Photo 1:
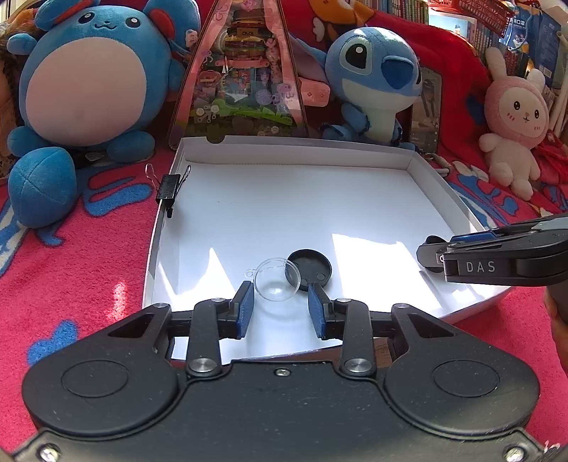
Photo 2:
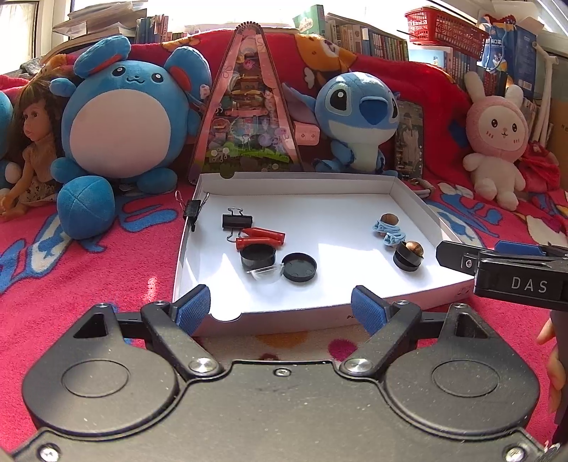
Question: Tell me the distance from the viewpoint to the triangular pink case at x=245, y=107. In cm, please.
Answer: 35.5 cm

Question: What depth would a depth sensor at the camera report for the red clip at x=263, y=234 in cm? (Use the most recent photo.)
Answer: 27.9 cm

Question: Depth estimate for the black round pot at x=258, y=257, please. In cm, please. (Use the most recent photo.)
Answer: 24.5 cm

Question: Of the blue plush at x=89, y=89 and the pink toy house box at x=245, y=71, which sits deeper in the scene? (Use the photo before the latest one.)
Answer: the pink toy house box

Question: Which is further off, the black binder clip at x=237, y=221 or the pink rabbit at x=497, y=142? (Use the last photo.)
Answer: the pink rabbit

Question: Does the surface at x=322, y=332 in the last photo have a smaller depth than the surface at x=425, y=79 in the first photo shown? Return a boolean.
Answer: true

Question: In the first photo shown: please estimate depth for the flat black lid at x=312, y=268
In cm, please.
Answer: 18.9 cm

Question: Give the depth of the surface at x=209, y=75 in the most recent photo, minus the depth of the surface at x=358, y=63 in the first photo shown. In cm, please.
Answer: 6.2 cm

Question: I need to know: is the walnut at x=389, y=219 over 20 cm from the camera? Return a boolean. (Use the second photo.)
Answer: true

